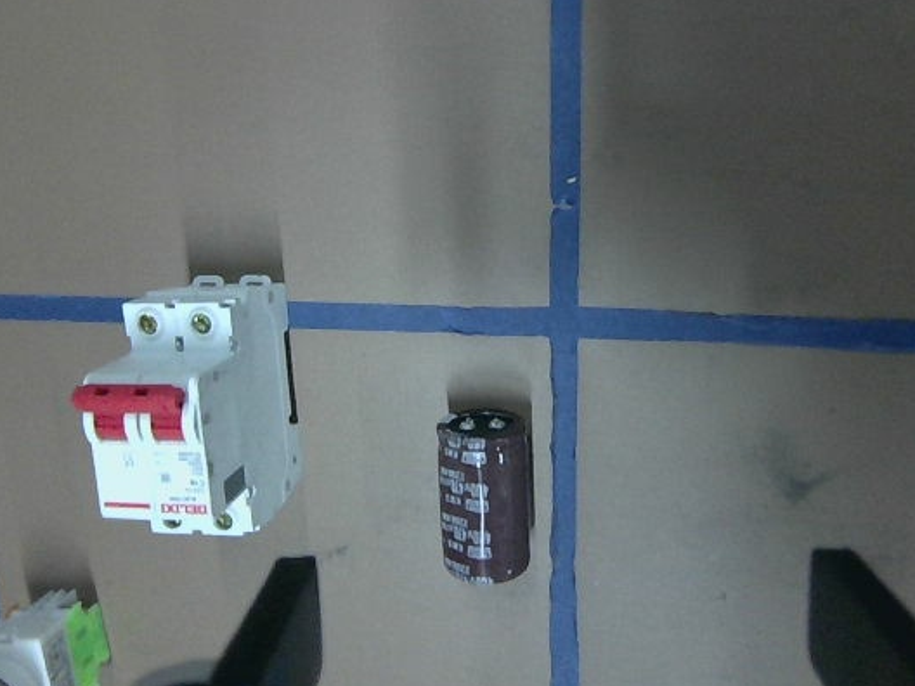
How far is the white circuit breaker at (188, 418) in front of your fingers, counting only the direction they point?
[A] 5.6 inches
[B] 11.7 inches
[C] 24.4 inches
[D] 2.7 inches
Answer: [D]
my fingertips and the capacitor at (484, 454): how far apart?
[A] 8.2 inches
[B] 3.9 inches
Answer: [B]
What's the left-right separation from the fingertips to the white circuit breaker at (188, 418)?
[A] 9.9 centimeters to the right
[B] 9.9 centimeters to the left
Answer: [B]
